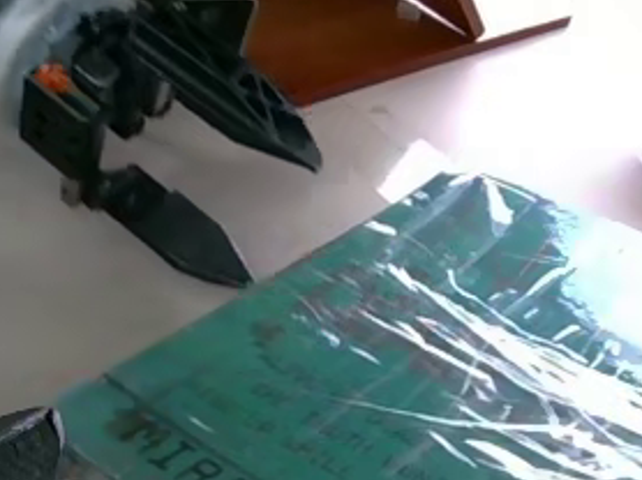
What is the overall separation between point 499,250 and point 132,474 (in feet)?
0.538

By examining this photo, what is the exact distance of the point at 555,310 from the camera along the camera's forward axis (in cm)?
30.1

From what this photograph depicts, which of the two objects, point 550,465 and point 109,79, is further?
point 109,79

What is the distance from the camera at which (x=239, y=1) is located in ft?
1.196

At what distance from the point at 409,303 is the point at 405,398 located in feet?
0.152

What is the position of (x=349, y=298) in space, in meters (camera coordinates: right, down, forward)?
(0.009, 0.019, 0.294)

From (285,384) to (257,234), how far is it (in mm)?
151

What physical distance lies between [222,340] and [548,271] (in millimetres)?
123

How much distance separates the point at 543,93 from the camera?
0.567m

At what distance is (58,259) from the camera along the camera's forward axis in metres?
0.366

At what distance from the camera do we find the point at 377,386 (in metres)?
0.258

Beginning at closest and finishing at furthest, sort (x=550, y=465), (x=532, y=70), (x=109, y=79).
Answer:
(x=550, y=465)
(x=109, y=79)
(x=532, y=70)

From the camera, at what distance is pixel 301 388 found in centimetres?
25.4

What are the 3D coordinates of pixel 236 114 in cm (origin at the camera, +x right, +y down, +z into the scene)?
(-3.1, -4.5, 33.6)

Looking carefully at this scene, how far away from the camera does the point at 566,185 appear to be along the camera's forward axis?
48.8 centimetres

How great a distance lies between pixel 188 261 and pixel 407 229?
87 mm

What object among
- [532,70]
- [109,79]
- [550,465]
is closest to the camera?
[550,465]

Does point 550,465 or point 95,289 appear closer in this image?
point 550,465

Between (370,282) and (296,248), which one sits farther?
(296,248)

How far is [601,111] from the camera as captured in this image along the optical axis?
0.560m

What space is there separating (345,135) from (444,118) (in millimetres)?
67

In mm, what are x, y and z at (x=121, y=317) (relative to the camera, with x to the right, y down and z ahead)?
(-77, 30, 347)

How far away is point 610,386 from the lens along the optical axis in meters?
0.271
